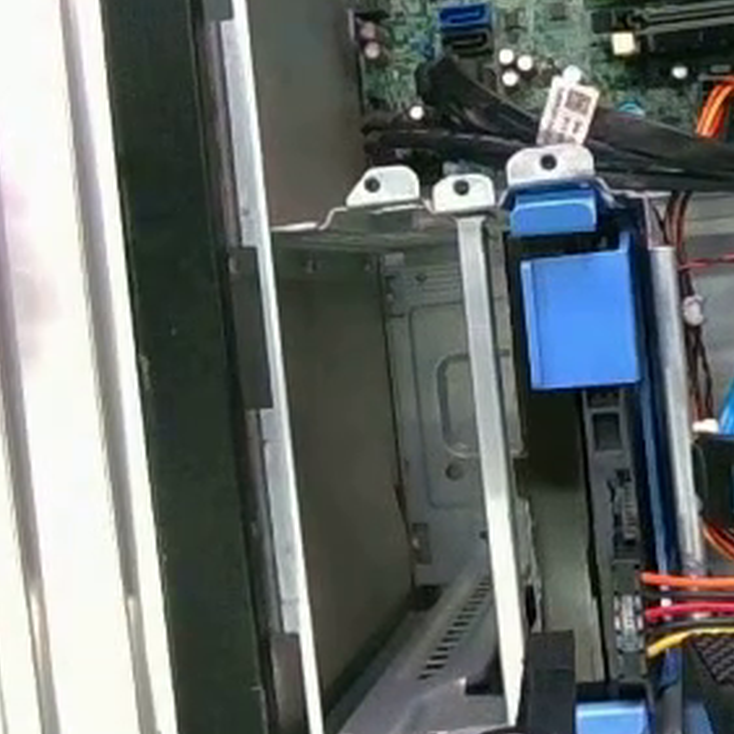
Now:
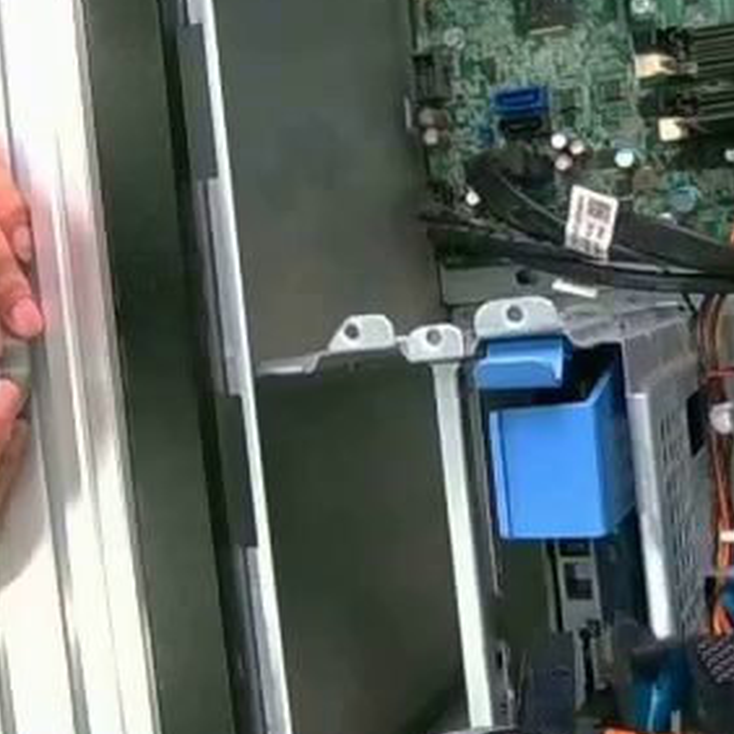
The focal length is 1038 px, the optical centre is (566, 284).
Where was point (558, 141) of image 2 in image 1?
[505, 57]
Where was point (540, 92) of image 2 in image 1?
[484, 9]
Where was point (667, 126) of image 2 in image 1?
[622, 39]
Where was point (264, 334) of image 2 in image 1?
[271, 192]
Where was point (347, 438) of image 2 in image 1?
[308, 340]
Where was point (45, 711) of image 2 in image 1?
out of view
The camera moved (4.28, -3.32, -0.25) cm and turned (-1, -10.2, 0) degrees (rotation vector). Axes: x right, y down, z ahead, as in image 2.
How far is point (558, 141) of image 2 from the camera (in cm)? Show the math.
Match in image 1: (505, 57)
Lens distortion: small
Without the rotation = (505, 57) rotated by (1, 10.2, 0) degrees = (691, 37)
Shift in x = 691 - 558 = 133 px
Pixels from centre = 691 - 566 = 125 px
Depth = (focal length · move right - pixels from centre · move ahead) / shift = (1038 · 4.28 - 125 · (-0.25)) / 133 = (4442.64 - (-31.25)) / 133 = 4473.89 / 133 = 33.6 cm
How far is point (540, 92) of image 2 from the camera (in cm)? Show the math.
Match in image 1: (484, 9)
Lens distortion: small
Without the rotation = (484, 9) rotated by (1, 10.2, 0) degrees = (669, -11)
Shift in x = 669 - 540 = 129 px
Pixels from centre = 669 - 566 = 103 px
Depth = (focal length · move right - pixels from centre · move ahead) / shift = (1038 · 4.28 - 103 · (-0.25)) / 129 = (4442.64 - (-25.75)) / 129 = 4468.39 / 129 = 34.6 cm
